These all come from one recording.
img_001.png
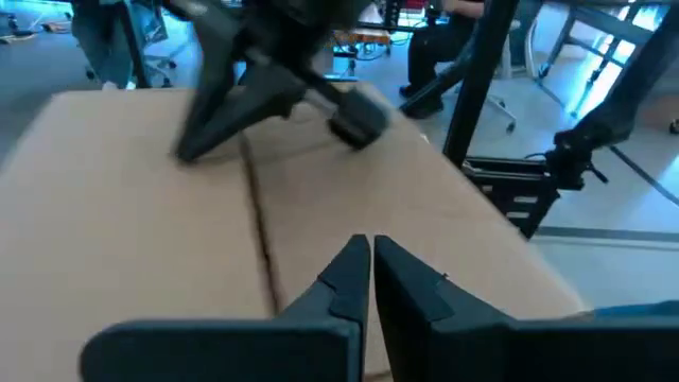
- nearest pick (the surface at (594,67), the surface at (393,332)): the surface at (393,332)
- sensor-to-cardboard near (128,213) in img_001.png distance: 0.19 meters
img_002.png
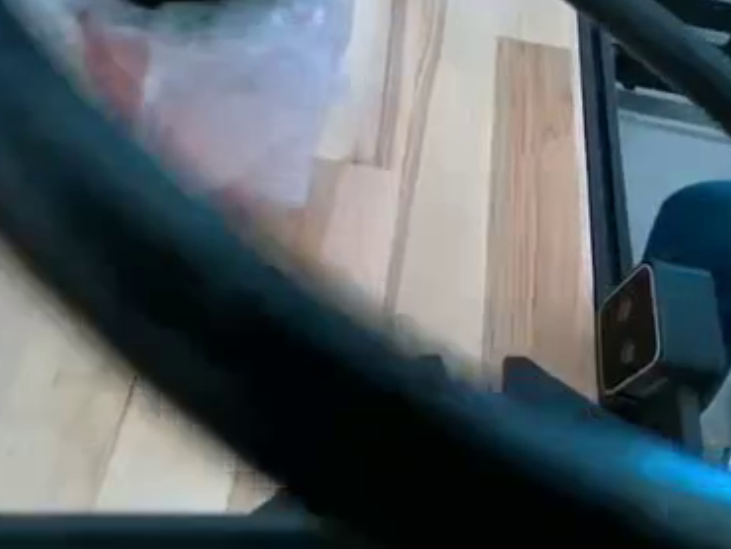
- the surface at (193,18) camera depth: 0.22 meters
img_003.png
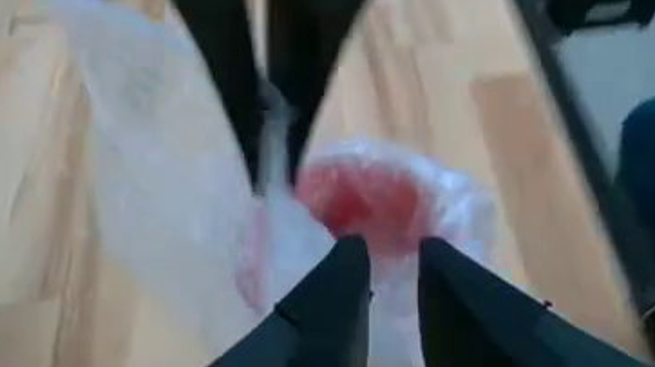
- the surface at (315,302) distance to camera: 0.08 meters
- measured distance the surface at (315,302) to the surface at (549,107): 0.36 meters
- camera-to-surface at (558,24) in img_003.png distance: 0.64 meters
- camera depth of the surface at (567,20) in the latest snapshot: 0.63 meters
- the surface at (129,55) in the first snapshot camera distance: 2.05 meters
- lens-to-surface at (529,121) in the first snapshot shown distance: 2.63 meters
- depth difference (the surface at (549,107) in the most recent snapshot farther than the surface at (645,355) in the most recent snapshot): 0.09 meters
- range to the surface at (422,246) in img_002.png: 0.29 meters
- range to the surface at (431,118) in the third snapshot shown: 0.40 meters
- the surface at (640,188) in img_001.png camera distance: 2.05 meters
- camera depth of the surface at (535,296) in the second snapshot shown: 0.28 meters
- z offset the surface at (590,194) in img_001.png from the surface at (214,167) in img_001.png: 1.72 meters
